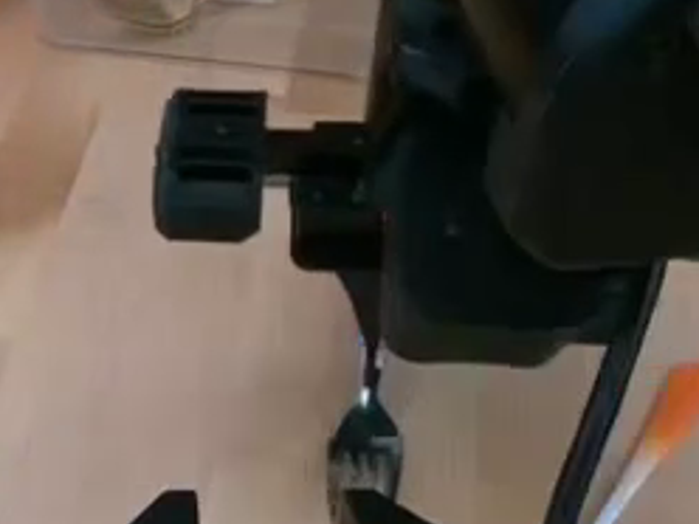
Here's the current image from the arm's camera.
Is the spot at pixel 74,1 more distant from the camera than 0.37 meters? Yes.
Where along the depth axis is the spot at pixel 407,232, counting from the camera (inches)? 9
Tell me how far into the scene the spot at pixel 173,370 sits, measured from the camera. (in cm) 36
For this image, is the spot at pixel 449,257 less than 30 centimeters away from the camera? Yes.
